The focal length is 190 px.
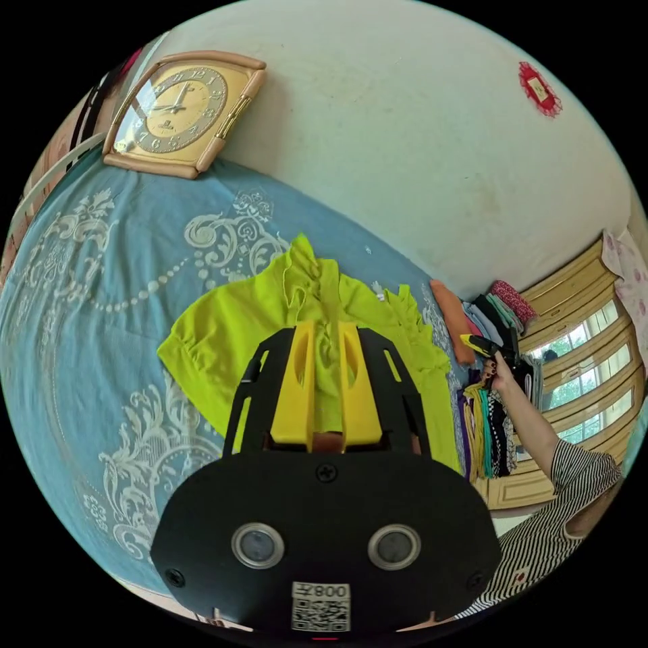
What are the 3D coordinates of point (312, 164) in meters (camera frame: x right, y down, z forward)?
(-0.049, -0.578, 0.517)

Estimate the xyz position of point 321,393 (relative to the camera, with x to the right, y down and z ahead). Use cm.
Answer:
(-0.8, 11.8, 33.9)

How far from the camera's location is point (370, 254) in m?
0.67

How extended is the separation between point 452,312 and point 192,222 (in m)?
1.11

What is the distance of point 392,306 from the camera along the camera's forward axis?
23.87 inches

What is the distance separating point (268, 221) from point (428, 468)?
21.89 inches

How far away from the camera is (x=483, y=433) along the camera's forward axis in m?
0.56

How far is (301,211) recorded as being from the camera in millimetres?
548

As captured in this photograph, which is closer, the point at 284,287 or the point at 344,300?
the point at 284,287

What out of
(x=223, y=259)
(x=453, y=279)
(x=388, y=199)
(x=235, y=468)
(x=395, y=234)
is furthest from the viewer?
(x=453, y=279)

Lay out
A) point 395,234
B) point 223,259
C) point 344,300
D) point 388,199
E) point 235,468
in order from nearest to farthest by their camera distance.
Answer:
point 235,468, point 223,259, point 344,300, point 388,199, point 395,234

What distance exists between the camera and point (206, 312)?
272 millimetres

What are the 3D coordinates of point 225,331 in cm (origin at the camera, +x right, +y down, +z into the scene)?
(-16.2, 0.3, 28.0)

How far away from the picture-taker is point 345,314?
1.491 feet

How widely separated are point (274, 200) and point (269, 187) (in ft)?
0.27

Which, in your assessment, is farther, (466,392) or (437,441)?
(466,392)

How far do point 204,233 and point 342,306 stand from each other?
35.9cm

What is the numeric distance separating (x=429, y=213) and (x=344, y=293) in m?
0.64

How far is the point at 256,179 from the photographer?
493 mm

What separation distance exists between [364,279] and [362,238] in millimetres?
232

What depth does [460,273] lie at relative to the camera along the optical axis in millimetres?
1043

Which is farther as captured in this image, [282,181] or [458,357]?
[458,357]

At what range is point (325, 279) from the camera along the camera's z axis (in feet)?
1.42
